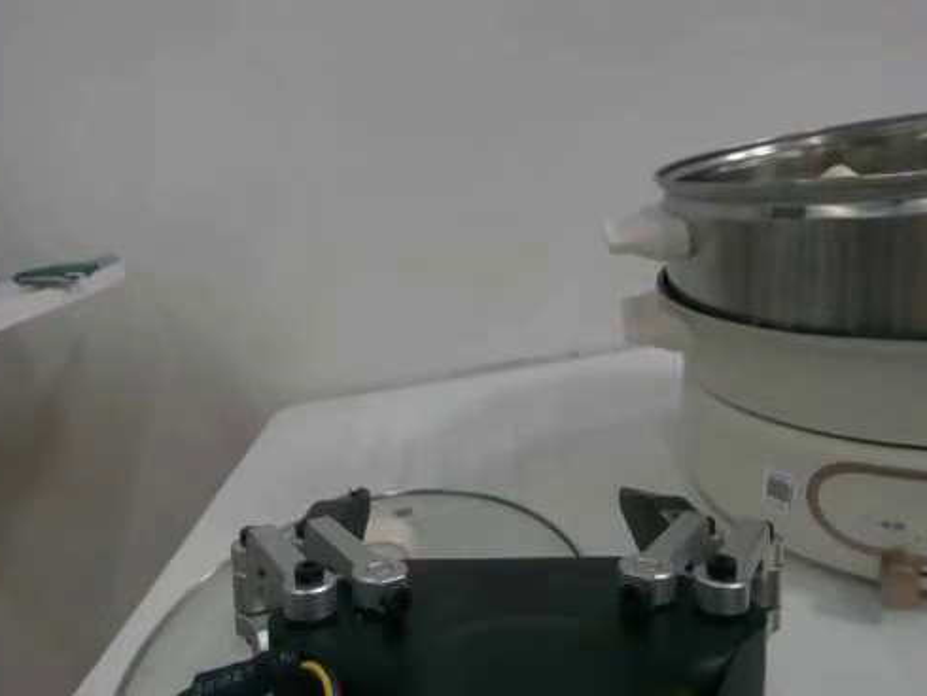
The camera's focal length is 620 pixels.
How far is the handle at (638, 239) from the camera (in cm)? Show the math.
True size ≈ 4.3 cm
Opposite edges: (609, 247), (685, 228)
Size in pixels = √((685 - 609)² + (247 - 228)²) = 78 px
Distance = focal length · true size / size in pixels = 620 · 4.3 / 78 = 34.2 cm
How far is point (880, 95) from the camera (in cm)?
62.9
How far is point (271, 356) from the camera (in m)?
0.74
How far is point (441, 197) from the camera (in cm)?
67.5
